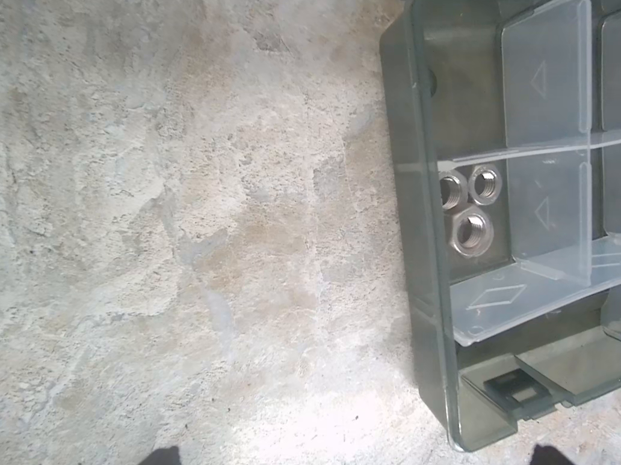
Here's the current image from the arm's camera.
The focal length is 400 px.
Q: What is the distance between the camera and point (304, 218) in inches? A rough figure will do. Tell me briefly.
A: Estimated at 8 in.
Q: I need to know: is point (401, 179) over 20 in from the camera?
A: no
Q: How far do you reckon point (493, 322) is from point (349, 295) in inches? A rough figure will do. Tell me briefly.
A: Best guess: 3 in.
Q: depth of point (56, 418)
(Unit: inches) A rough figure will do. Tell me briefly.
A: Close to 8 in.
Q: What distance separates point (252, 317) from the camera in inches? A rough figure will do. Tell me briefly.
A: 8 in or so.
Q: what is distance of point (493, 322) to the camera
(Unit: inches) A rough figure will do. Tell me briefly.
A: The camera is 7 in from point (493, 322).
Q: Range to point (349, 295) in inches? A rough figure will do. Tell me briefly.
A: Its depth is about 9 in.
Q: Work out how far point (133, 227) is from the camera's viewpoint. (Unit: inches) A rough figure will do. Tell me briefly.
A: The depth is 8 in.
